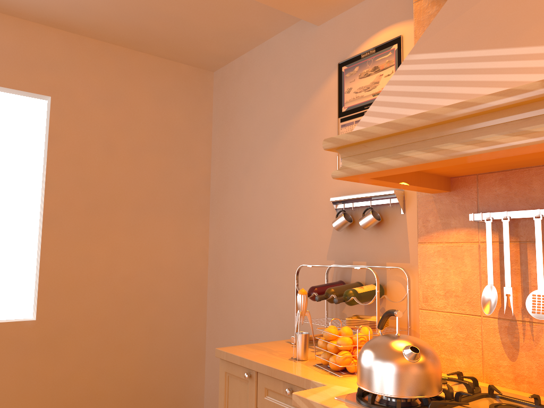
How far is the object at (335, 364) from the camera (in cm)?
174.3
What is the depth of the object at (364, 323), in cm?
201.3
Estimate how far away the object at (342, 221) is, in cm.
233.3
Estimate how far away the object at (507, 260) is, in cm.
153.1
